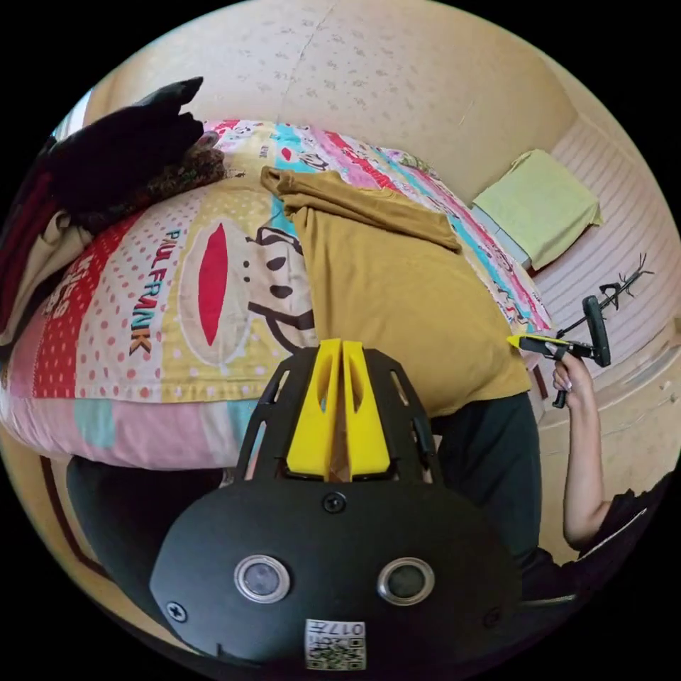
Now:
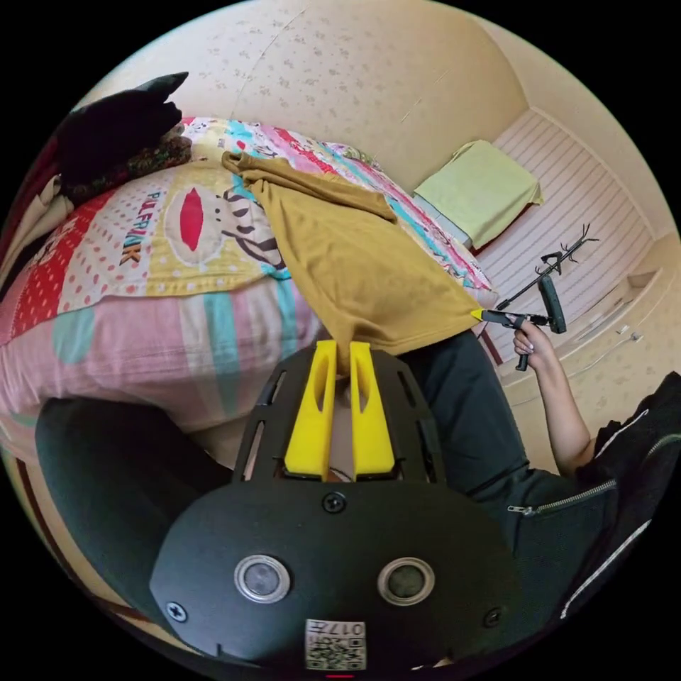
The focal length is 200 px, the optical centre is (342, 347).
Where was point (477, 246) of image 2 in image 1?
[536, 267]
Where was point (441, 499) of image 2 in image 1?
on the gripper
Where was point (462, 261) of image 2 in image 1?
[524, 293]
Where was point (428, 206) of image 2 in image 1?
[488, 220]
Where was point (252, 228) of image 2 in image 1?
[290, 289]
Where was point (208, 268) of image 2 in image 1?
[230, 371]
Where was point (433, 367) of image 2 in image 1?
[478, 436]
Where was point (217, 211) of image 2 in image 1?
[246, 264]
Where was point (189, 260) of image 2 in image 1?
[206, 358]
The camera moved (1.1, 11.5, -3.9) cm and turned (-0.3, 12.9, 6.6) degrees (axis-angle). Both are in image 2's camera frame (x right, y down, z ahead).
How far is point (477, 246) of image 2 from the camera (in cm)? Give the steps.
Same point in image 1: (536, 267)
Lens distortion: too large to triangulate
Estimated depth ≈ 190.3 cm
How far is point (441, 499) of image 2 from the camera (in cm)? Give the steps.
Same point in image 1: it moves with the camera, so can't triangulate
Estimated depth ≈ 4.5 cm
